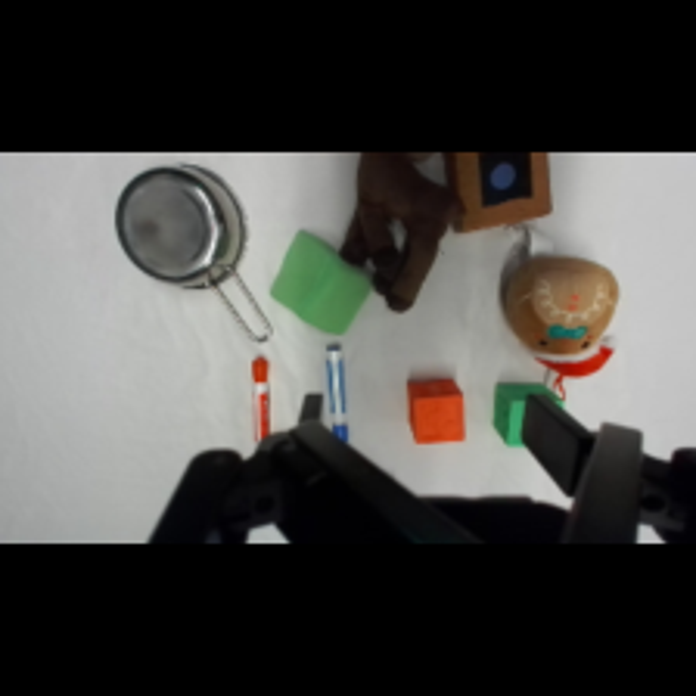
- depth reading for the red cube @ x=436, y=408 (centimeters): 42.3
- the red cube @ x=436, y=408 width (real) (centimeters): 5.9
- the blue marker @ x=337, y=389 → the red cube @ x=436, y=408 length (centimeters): 11.8
